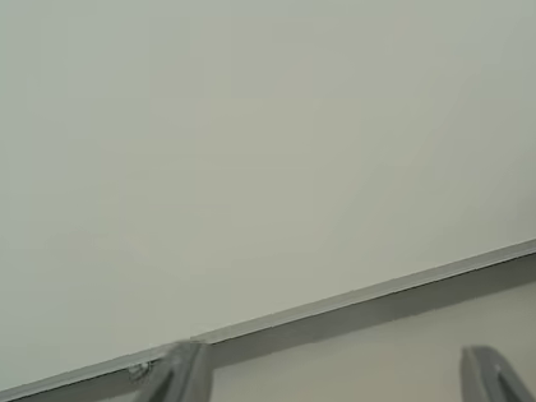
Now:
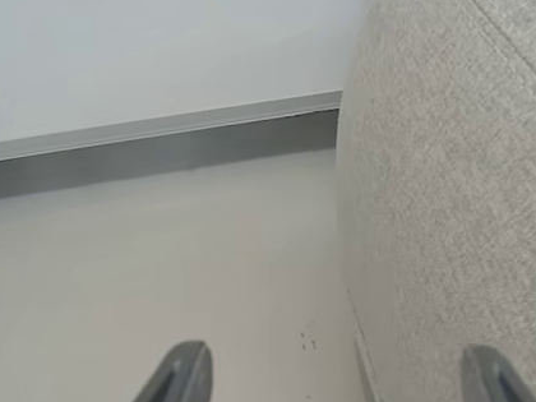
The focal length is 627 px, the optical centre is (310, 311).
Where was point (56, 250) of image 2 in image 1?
[331, 385]
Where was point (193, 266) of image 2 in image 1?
[441, 388]
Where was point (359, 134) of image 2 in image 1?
out of view
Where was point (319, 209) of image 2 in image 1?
out of view
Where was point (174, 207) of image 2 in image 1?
[417, 344]
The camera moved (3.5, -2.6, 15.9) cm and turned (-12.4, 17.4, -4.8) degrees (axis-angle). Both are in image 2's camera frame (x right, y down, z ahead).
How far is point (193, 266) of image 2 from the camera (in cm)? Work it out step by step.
In image 1: (441, 388)
Lens distortion: small
Corrected for the turn = (441, 388) rotated by (12.4, -17.4, 4.8) degrees = (247, 253)
Shift in x = 247 - 193 = 54 px
Pixels from centre = 247 - 310 = -63 px
Depth = (focal length × move right - pixels from centre × move ahead) / shift = (627 × 3.5 - (-63) × 15.9) / 54 = (2194.5 - (-1001.7)) / 54 = 3196.2 / 54 = 59.2 cm
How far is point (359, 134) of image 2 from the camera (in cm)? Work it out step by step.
In image 1: out of view, so can't triangulate
Estimated depth ≈ 29.8 cm
